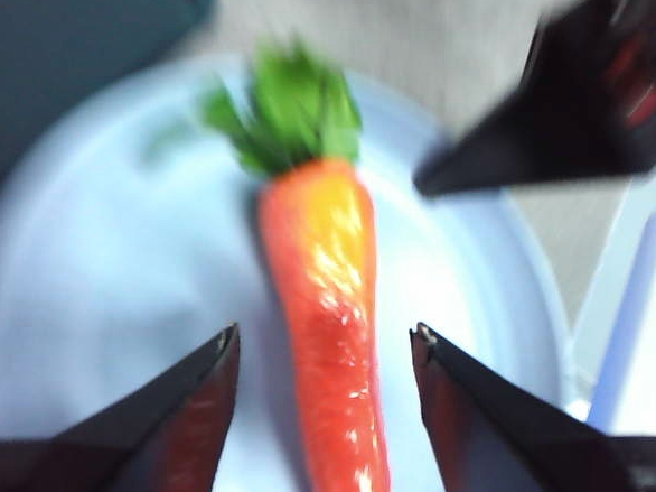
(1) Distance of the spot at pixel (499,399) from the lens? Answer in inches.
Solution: Roughly 3.2 inches from the viewpoint.
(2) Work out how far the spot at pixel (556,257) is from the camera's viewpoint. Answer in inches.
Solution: 11.2 inches.
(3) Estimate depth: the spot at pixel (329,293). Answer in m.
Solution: Roughly 0.189 meters.
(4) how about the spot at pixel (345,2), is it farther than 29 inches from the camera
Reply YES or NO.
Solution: NO
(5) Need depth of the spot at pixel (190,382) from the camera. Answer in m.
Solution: I'd estimate 0.091 meters.
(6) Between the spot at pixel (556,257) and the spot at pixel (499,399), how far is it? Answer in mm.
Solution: It comes to 228 millimeters.
